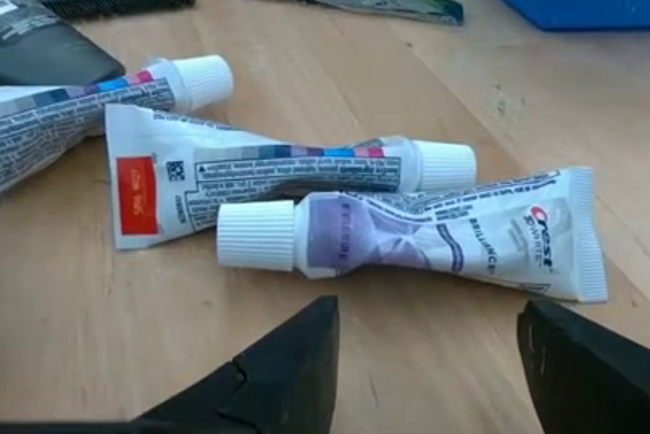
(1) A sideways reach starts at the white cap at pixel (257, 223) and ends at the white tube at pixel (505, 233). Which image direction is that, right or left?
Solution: right
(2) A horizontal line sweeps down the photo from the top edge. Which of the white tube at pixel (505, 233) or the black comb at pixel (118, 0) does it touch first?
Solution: the black comb
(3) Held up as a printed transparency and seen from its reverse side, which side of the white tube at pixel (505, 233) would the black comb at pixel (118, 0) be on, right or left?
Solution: right
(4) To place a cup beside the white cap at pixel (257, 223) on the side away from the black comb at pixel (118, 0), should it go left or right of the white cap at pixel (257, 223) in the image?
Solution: right
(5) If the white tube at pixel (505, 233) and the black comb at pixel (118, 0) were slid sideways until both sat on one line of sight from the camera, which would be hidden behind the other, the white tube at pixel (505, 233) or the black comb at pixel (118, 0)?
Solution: the black comb
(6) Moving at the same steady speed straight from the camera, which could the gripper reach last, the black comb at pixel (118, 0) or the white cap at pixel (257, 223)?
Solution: the black comb
